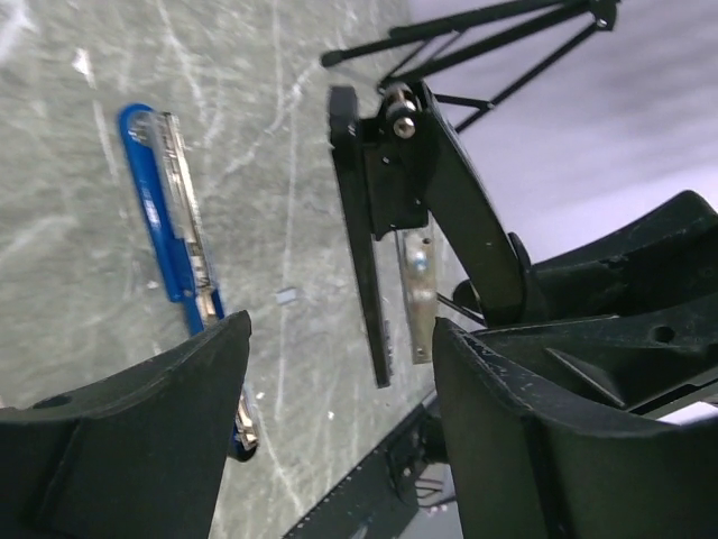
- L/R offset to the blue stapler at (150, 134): Left by 5.9 in
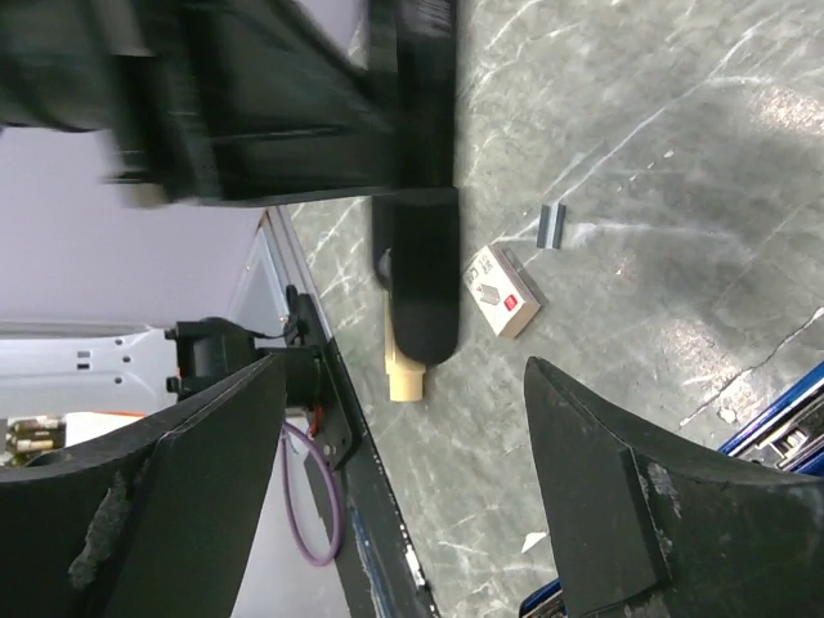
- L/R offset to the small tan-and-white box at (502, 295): Right by 2.1 in
